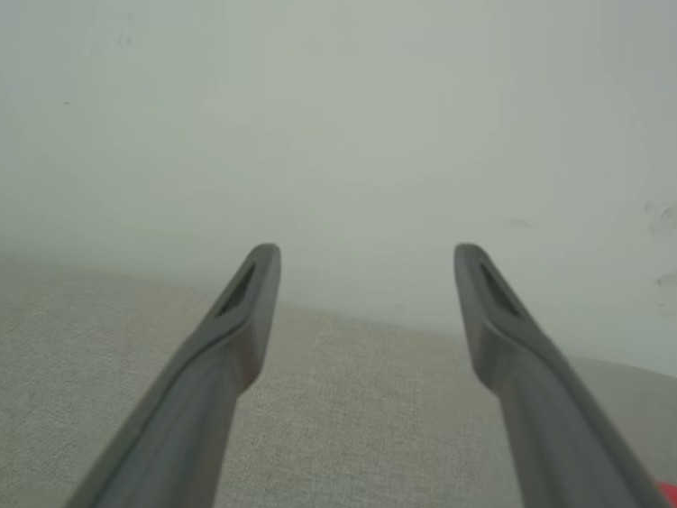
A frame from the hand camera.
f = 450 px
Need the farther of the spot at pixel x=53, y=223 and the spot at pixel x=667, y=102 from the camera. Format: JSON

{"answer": "spot at pixel x=53, y=223"}

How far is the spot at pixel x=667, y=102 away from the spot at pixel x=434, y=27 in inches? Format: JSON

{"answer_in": 11.1}

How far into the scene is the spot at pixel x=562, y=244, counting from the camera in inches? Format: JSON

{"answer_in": 21.9}

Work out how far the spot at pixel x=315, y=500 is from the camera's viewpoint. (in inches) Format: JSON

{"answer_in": 10.6}

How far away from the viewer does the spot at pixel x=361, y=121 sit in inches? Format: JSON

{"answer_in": 21.9}

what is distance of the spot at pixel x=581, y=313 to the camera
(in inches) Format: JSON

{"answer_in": 23.0}

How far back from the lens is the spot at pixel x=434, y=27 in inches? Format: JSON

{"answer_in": 19.6}

